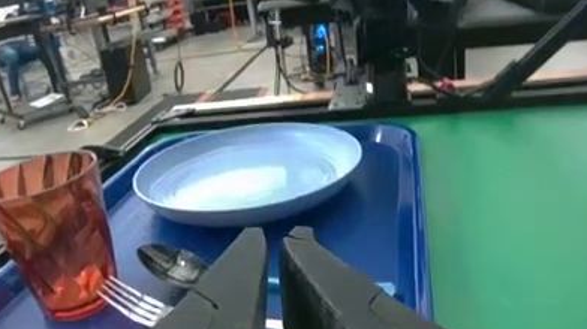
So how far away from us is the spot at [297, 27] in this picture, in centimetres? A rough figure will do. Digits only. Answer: 117
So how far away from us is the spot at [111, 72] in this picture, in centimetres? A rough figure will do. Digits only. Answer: 436
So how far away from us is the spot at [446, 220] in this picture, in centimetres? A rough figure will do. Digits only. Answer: 45
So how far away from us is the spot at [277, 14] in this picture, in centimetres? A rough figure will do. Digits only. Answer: 118
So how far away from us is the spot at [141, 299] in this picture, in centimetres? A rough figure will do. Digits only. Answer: 37
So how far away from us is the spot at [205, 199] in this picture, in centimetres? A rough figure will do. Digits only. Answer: 53
